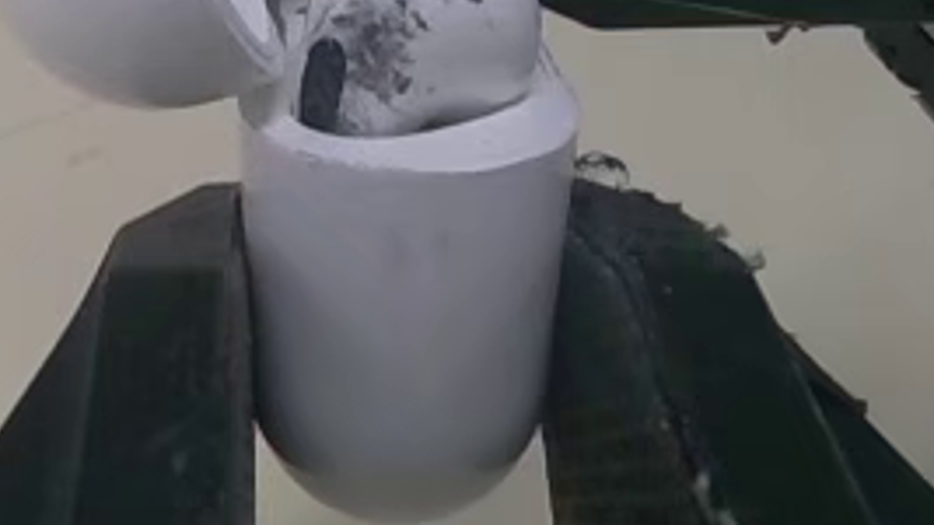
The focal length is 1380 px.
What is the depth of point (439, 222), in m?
0.076
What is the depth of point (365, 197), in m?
0.076
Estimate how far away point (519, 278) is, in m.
0.079
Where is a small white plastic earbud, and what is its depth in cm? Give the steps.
Location: (425, 29)
Opposite edges: (309, 15), (540, 15)
Apparent span = 540 − 309 = 231 px
Real span ≈ 1.3 cm
Distance from the camera = focal length × real span / apparent span = 1380 × 1.3 / 231 = 7.8 cm
